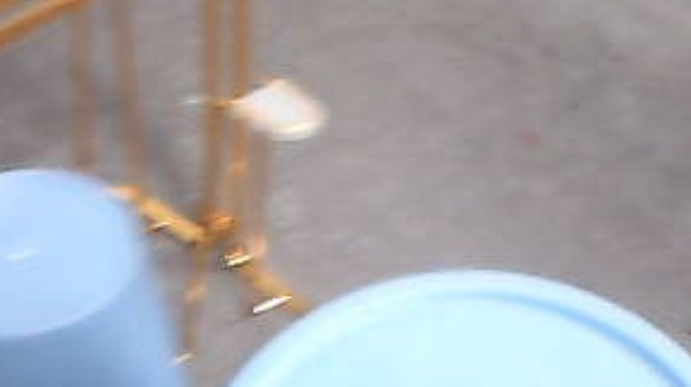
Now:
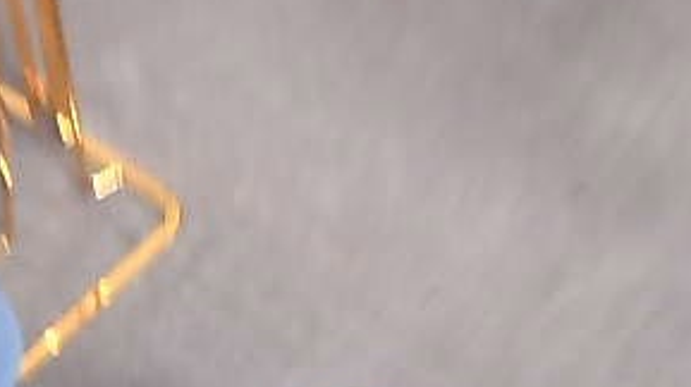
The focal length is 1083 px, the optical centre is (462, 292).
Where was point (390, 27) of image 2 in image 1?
[521, 176]
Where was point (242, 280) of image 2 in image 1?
out of view
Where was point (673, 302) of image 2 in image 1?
out of view
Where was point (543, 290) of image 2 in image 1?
out of view
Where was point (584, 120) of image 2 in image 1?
out of view
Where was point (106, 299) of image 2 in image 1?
out of view
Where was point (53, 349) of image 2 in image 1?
out of view
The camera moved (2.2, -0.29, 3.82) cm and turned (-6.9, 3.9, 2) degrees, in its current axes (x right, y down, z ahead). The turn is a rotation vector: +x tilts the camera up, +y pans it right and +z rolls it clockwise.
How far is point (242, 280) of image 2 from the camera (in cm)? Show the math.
Same point in image 1: out of view, so can't triangulate
Estimated depth ≈ 40.8 cm
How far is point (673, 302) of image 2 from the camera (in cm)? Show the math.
Same point in image 1: out of view, so can't triangulate
Estimated depth ≈ 44.4 cm
